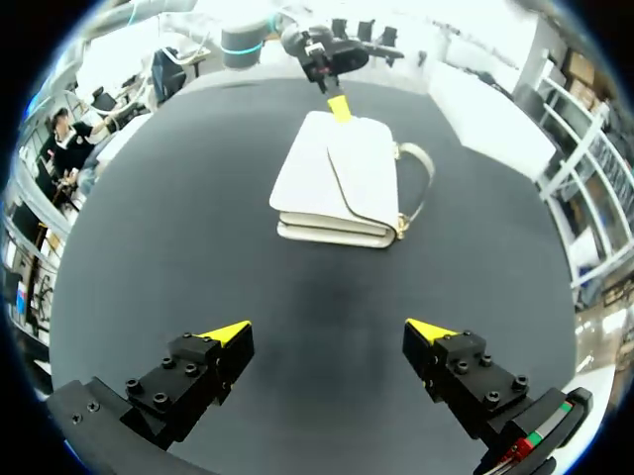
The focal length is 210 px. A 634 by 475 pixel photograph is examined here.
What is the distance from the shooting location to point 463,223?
27.6cm

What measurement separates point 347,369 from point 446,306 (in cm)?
13.7

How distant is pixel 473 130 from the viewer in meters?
0.345

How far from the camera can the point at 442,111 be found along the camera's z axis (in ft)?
1.544

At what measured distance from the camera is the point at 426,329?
9.2 centimetres

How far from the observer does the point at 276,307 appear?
8.18 inches

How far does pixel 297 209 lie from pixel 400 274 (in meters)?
0.137

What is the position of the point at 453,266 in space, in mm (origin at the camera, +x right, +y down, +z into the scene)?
(166, 27, 242)

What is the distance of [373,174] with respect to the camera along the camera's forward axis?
0.213 meters

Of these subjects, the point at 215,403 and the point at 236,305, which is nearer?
the point at 215,403

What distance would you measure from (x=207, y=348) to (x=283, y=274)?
158 millimetres

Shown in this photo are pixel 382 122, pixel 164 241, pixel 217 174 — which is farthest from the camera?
pixel 382 122

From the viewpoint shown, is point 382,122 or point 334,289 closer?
point 334,289

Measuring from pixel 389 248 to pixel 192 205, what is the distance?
28.1 cm

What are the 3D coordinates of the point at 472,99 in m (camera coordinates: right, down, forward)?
(0.340, -0.345, 0.312)

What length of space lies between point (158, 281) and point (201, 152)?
249 millimetres

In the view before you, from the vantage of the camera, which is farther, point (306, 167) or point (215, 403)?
point (306, 167)

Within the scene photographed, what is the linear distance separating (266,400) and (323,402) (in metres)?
0.056

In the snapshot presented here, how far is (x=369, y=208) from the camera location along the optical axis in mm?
193

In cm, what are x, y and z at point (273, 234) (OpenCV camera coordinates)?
(-6.4, -1.5, 24.6)

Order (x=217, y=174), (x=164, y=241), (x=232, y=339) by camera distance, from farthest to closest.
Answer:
(x=217, y=174), (x=164, y=241), (x=232, y=339)

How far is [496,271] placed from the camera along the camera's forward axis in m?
0.243

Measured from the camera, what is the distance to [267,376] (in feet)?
0.571
